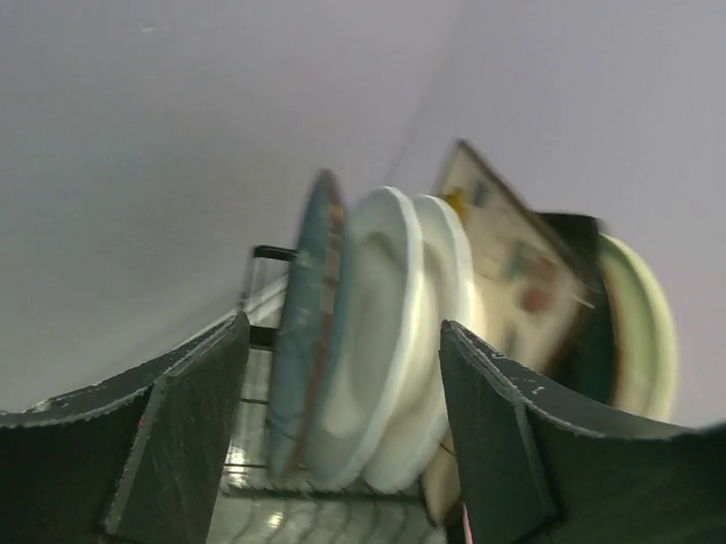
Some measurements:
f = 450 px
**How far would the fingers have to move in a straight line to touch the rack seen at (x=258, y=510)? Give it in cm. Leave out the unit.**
42.5

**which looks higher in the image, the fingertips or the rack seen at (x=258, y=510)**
the fingertips

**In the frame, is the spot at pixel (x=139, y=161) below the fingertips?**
no

